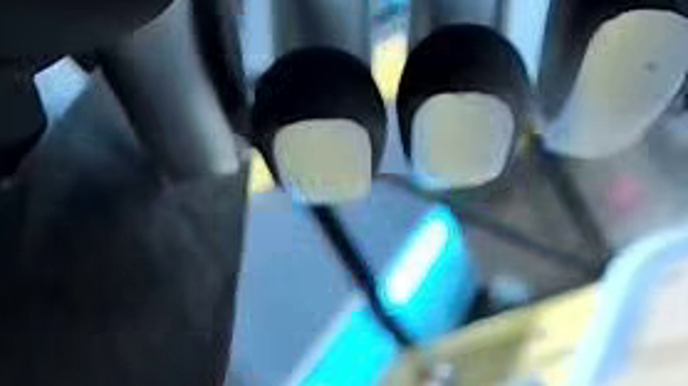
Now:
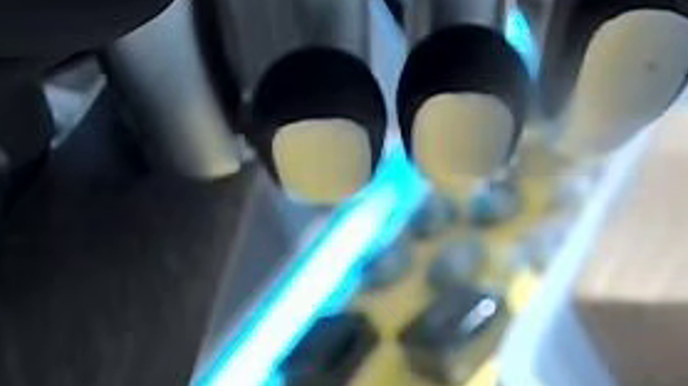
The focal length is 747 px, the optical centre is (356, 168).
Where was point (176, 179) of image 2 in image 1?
on the gripper
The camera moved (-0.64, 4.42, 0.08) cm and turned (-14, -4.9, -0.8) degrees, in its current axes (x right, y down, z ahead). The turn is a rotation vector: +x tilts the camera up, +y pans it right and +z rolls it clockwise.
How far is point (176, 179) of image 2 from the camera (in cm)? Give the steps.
In image 1: it moves with the camera, so can't triangulate
Depth by eye ≈ 11.5 cm
